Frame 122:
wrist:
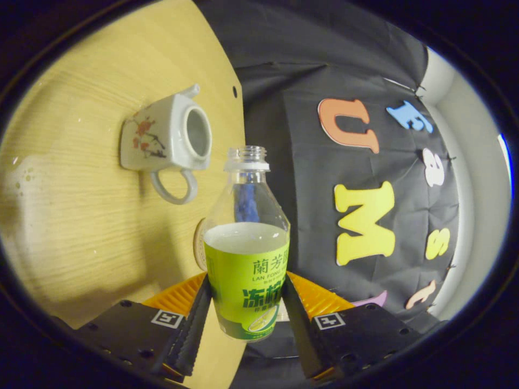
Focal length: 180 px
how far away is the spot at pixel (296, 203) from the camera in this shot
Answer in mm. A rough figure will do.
It's roughly 649 millimeters from the lens.
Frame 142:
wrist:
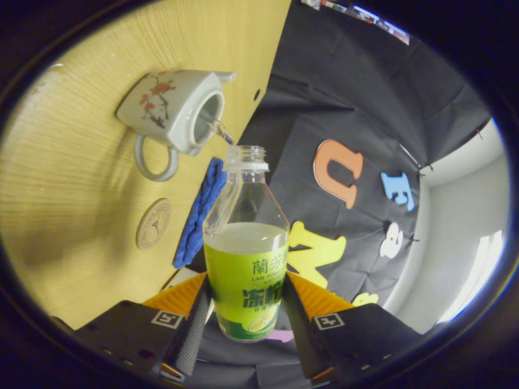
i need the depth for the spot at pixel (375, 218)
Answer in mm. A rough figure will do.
I'd say 818 millimeters.
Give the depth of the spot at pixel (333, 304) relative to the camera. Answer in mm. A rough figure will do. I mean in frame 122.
The depth is 77 millimeters.
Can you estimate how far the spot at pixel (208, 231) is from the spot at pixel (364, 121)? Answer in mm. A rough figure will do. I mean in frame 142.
The distance is about 1152 millimeters.
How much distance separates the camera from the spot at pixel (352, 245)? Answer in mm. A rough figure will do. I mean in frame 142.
Maybe 763 millimeters.
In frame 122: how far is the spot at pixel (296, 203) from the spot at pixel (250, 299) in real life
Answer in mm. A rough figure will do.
Roughly 573 millimeters.
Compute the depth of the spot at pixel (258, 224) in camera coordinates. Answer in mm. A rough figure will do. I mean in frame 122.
Roughly 103 millimeters.
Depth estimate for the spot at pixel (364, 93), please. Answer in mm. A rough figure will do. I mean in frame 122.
684 millimeters.
